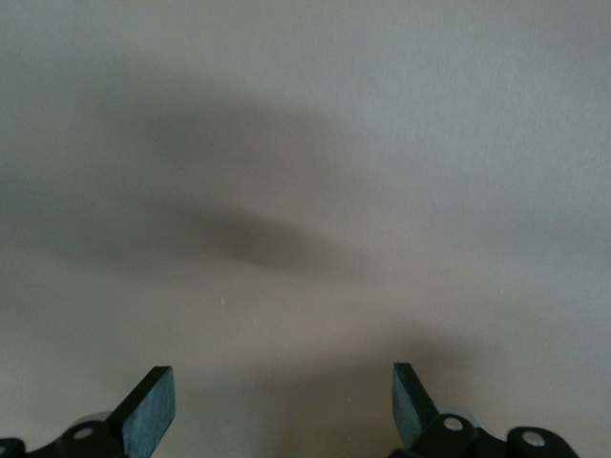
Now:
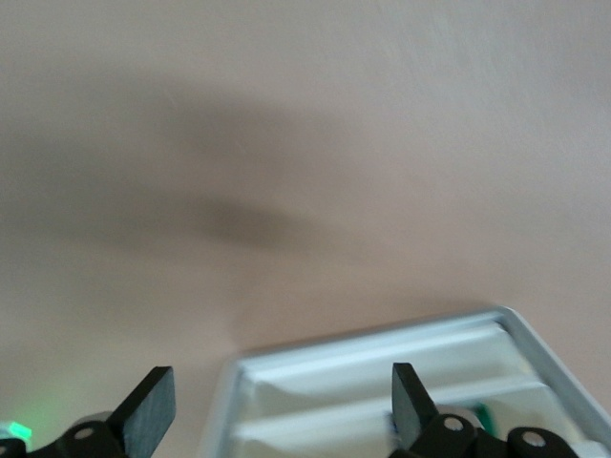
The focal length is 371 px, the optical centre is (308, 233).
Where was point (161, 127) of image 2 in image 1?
[210, 325]
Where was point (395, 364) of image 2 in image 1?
on the gripper
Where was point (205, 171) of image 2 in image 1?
[248, 364]
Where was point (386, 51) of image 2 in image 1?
[435, 280]
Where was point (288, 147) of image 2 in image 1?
[333, 350]
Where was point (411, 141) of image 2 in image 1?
[452, 353]
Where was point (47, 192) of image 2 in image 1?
[85, 370]
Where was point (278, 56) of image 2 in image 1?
[332, 277]
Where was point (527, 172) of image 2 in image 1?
[560, 384]
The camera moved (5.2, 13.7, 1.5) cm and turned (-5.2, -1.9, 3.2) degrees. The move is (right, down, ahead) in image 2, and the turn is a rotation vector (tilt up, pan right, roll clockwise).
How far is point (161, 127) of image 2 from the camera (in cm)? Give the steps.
In image 1: (210, 325)
Lens distortion: small
Without the rotation = (210, 325) rotated by (5.2, 1.9, -3.2) degrees = (229, 294)
Parallax in y = 294 - 127 = 167 px
Pixels from centre = 294 - 233 = 61 px
Depth = (focal length × move down - pixels from centre × move ahead) / parallax = (371 × 13.7 - 61 × 1.5) / 167 = (5082.7 - 91.5) / 167 = 4991.2 / 167 = 29.9 cm
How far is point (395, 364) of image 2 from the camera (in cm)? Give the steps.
In image 1: it moves with the camera, so can't triangulate
Estimated depth ≈ 14.6 cm
